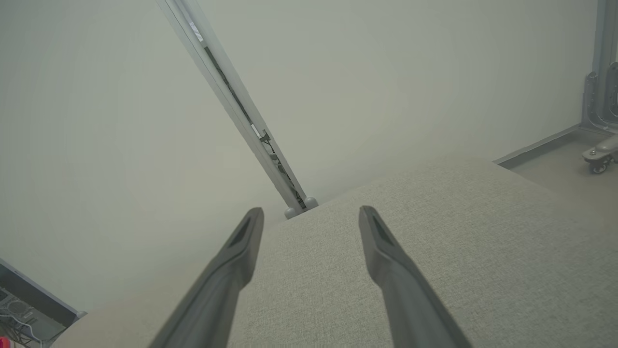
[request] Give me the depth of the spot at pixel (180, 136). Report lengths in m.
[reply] 0.650
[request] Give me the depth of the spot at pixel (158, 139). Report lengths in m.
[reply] 0.648
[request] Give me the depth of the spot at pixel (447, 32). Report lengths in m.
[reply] 0.582
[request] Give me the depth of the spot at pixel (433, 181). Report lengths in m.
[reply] 0.391
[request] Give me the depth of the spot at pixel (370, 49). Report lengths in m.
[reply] 0.592
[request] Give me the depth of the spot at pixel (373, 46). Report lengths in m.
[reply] 0.589
